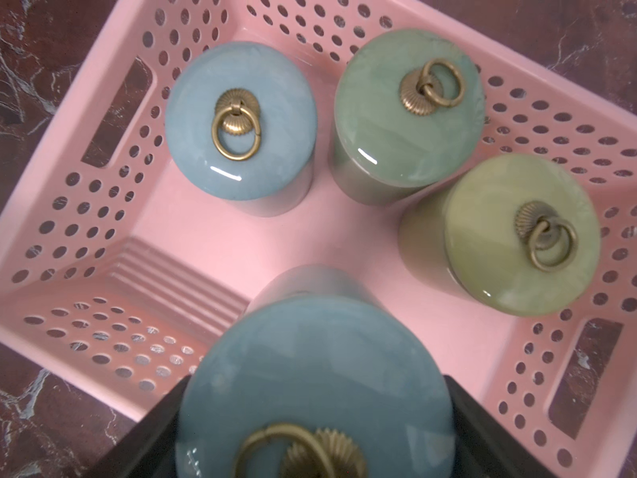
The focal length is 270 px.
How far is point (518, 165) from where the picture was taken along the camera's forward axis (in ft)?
0.449

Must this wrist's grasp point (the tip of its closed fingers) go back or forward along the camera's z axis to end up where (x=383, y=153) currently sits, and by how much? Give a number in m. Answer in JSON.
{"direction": "forward", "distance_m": 0.043}

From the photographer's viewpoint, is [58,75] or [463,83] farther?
[58,75]

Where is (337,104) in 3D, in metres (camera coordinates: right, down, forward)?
(0.010, -0.067, 0.143)

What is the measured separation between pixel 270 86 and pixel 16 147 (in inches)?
9.86

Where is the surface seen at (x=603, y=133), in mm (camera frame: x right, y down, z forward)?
(166, -57, 157)

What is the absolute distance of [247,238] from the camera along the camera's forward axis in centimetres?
22.1

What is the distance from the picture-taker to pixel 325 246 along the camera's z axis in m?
0.222

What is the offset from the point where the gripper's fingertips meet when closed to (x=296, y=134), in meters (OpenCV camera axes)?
(-0.011, -0.099, 0.041)

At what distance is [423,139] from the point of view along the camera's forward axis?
13.5 centimetres

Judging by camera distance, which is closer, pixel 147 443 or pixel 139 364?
pixel 147 443

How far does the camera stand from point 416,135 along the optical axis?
0.135 m

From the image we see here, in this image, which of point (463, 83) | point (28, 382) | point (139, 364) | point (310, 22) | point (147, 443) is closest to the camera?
point (147, 443)

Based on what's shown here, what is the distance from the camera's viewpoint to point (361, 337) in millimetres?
73

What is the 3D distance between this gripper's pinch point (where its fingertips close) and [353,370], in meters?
0.032

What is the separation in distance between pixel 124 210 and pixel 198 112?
11.9 cm

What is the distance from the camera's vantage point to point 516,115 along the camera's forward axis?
0.175 metres

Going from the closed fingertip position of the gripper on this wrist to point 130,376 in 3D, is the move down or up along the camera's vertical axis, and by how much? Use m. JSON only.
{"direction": "down", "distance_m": 0.022}

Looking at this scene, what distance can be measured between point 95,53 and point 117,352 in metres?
0.159

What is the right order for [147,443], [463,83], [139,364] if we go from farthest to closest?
1. [139,364]
2. [463,83]
3. [147,443]

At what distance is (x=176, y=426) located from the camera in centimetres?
7.5

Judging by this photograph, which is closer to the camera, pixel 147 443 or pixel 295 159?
pixel 147 443

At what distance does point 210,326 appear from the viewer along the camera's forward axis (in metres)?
0.219

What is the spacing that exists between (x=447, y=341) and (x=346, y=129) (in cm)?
17.8

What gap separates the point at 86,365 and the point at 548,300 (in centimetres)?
24.0

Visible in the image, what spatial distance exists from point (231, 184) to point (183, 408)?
9.2 cm

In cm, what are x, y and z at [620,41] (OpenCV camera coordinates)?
(26.5, -16.1, 23.6)
